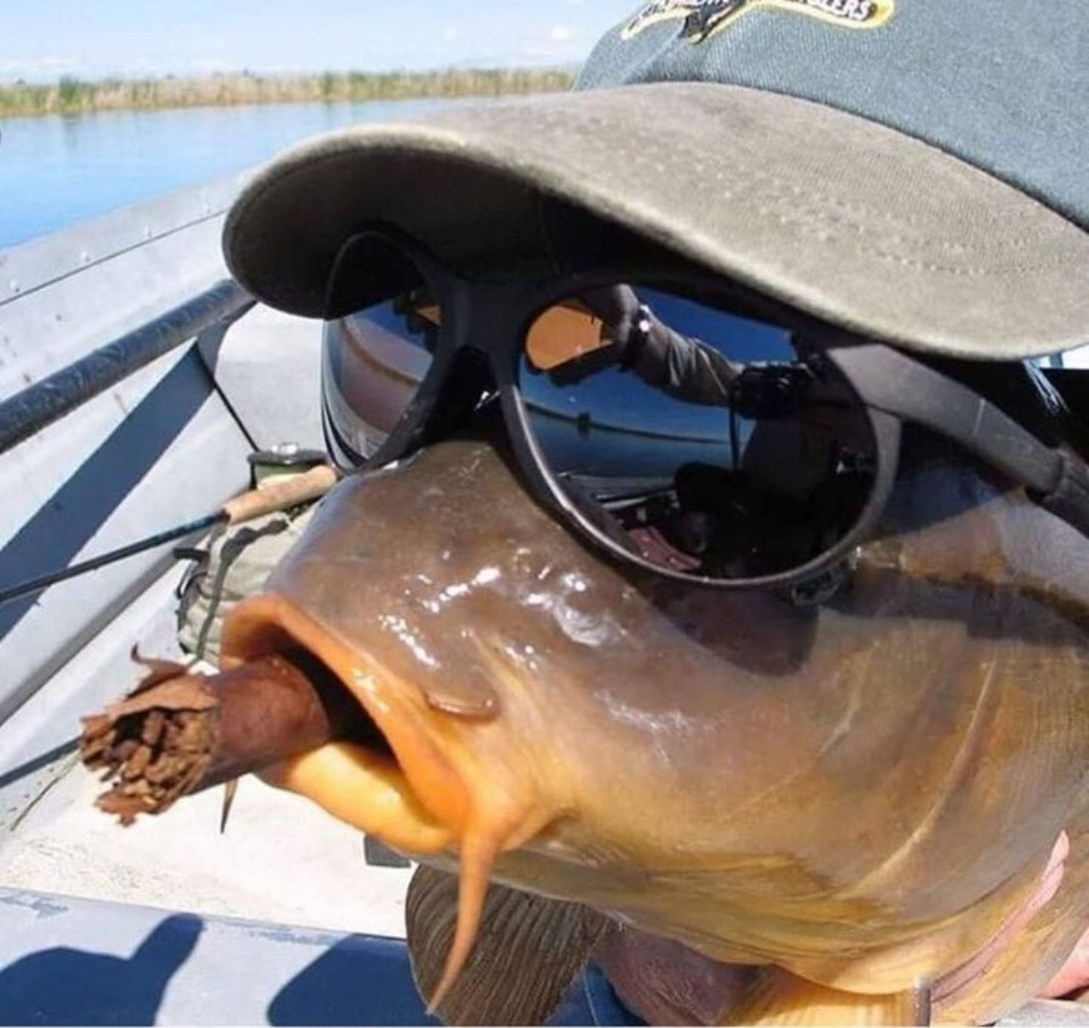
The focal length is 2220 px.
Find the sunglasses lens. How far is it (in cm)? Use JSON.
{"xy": [694, 432], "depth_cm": 37.4}
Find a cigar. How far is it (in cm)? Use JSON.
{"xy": [210, 726], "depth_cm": 31.4}
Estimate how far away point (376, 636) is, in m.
0.35
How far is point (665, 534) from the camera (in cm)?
37.4
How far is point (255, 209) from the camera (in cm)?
40.0
